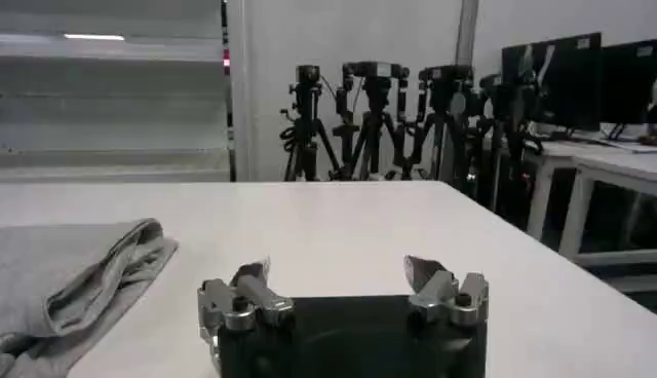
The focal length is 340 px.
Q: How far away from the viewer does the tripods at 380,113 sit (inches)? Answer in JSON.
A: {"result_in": 49.2}
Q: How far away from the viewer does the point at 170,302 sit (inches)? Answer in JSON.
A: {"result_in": 12.3}
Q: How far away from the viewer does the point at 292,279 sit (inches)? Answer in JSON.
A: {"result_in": 13.9}
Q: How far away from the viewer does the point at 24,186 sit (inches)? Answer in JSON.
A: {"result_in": 25.9}
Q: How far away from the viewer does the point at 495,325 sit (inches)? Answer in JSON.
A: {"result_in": 11.3}
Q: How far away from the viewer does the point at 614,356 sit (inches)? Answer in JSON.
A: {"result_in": 10.0}
